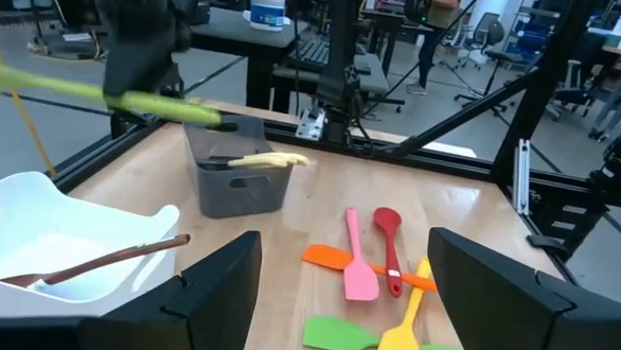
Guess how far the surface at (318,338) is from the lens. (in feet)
1.1

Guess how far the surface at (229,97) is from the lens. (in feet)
10.9

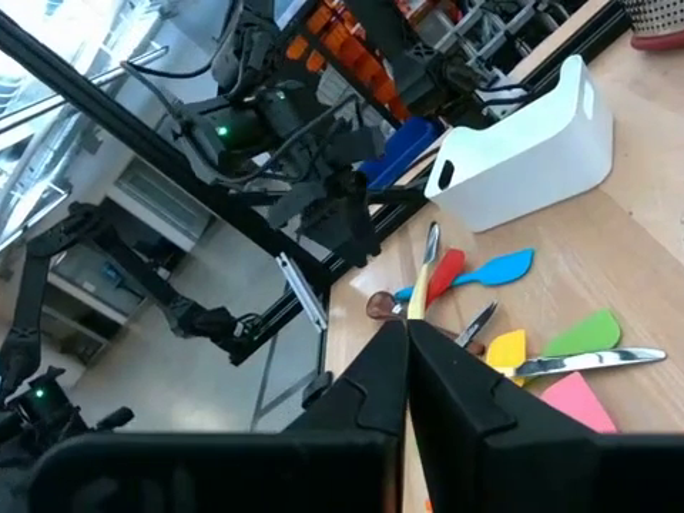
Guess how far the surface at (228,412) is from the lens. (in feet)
10.5

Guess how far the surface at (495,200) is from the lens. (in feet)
1.7

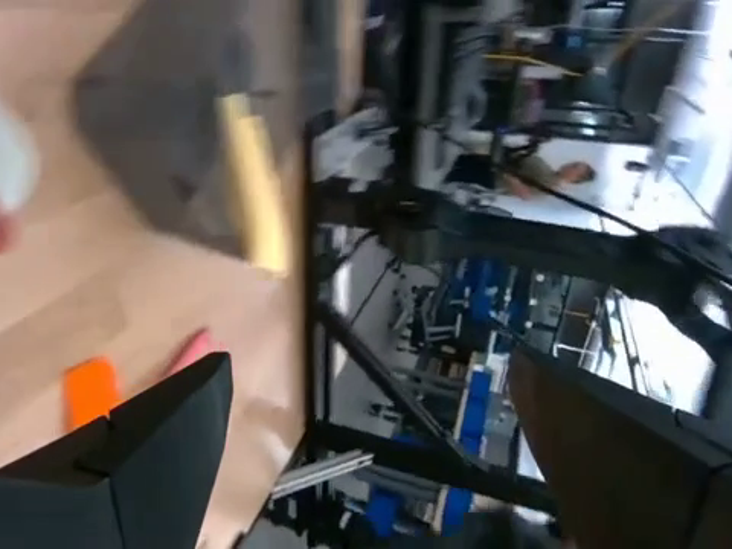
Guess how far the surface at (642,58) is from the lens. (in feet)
11.2

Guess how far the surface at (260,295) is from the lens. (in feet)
1.6

